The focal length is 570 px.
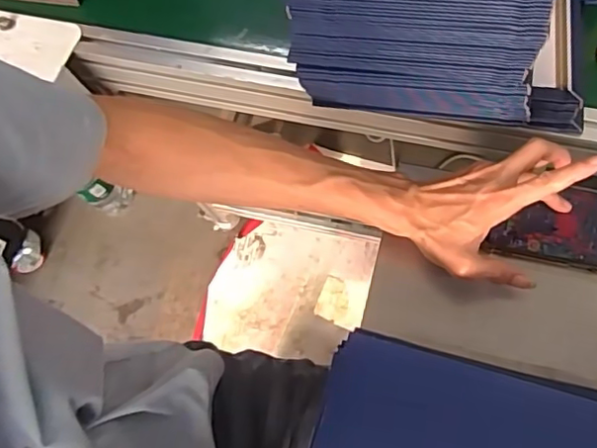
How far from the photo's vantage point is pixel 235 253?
136.4 centimetres

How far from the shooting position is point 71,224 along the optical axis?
143.3 centimetres

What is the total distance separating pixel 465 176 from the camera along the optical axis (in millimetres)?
474

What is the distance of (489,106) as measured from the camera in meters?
0.489

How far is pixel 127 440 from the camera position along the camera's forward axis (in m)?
0.497

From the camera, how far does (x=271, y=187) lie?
0.483 meters

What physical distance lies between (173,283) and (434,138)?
85.8 cm

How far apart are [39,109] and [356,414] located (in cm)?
28.2

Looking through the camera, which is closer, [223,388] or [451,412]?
[451,412]

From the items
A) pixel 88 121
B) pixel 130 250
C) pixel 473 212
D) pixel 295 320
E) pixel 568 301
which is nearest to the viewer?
pixel 88 121

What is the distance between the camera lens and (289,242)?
53.12 inches

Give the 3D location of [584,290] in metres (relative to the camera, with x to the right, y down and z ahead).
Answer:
(0.267, 0.063, 0.498)

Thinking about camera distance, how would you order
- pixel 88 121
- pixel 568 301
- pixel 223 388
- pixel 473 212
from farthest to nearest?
pixel 223 388 > pixel 568 301 > pixel 473 212 > pixel 88 121

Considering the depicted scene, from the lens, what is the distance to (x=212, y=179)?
0.480 m

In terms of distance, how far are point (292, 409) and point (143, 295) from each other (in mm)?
860

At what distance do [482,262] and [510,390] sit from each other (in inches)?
4.36

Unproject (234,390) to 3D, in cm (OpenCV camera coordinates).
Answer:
(-5.3, 15.3, 57.3)

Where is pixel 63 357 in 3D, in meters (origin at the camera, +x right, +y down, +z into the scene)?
(-0.144, 0.083, 0.412)

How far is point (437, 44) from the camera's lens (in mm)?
447

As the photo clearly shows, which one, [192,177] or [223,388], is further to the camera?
[223,388]

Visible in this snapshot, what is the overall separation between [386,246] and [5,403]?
33.1 centimetres

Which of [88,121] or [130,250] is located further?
[130,250]

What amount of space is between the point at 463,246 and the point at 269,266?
0.905 metres
